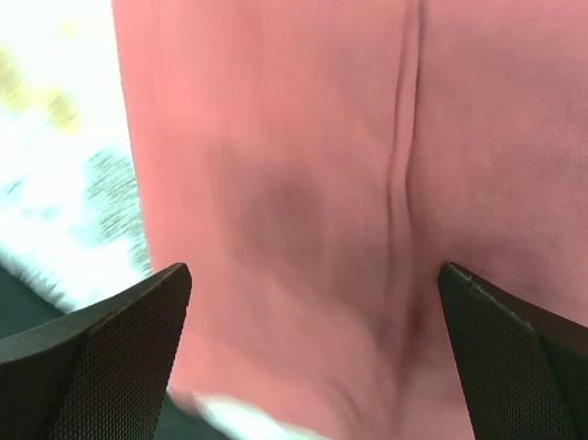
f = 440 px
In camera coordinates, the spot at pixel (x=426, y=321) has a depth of 159 mm.
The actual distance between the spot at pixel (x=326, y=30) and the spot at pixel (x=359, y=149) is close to 40 mm.
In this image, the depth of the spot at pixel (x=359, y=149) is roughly 150 mm.
